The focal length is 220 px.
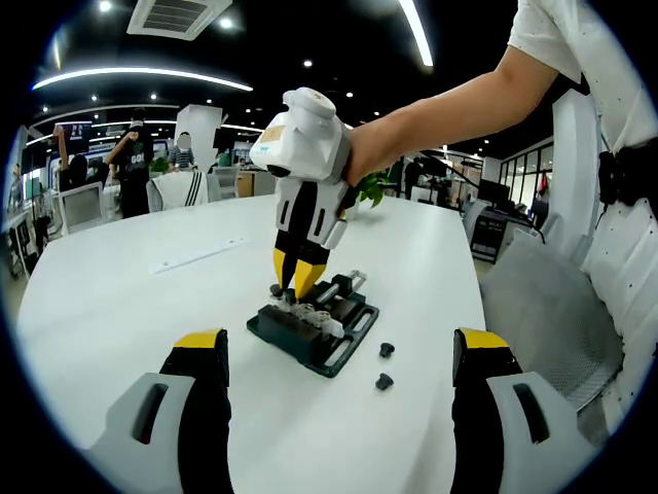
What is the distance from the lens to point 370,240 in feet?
2.238

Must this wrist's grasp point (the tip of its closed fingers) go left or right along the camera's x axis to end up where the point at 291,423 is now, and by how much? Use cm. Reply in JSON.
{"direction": "left", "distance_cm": 4.5}

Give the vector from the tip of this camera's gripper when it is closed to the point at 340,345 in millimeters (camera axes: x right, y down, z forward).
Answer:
(2, 76, 137)

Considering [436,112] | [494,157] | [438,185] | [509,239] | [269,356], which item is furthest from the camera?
[494,157]

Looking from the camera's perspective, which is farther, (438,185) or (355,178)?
(438,185)

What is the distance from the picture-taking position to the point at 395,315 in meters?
0.321

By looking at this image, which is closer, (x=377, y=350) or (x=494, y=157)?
(x=377, y=350)

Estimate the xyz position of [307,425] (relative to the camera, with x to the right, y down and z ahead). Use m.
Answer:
(-0.026, 0.168, 0.142)

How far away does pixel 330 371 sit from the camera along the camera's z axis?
20.5 cm

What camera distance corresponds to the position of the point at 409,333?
0.279m

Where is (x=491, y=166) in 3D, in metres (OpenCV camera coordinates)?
(4.811, -2.267, 5.218)

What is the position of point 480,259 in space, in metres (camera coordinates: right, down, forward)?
(2.061, 0.294, 2.623)

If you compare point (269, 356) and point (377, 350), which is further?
point (377, 350)

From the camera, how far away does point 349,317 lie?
28.3 cm

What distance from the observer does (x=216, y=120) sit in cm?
459.5

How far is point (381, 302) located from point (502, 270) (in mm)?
288

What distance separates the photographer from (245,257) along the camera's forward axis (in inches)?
18.24

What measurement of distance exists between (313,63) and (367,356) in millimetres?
4359

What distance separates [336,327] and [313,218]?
12.3cm

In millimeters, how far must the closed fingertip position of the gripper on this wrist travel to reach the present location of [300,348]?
119

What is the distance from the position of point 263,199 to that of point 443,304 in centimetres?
112.8

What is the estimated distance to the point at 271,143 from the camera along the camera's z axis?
172 millimetres

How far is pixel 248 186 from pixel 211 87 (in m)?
2.769

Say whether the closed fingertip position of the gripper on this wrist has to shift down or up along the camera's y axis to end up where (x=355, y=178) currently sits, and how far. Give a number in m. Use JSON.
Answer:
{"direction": "up", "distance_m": 0.121}

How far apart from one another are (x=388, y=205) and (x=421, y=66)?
117.96 inches

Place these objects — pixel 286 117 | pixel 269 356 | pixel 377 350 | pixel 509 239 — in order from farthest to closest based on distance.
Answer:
pixel 509 239 > pixel 377 350 > pixel 269 356 > pixel 286 117

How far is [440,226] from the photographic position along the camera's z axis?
3.258ft
